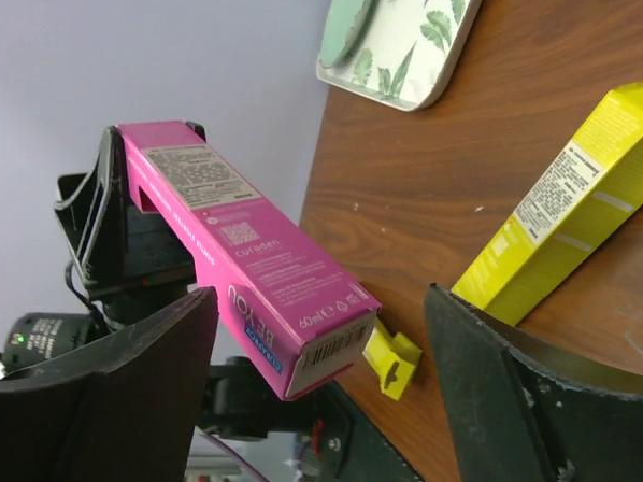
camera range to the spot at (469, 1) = 15.2 inches.
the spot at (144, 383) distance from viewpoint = 3.6 inches.
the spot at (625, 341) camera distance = 8.8 inches.
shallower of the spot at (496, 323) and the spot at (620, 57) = The spot at (496, 323).
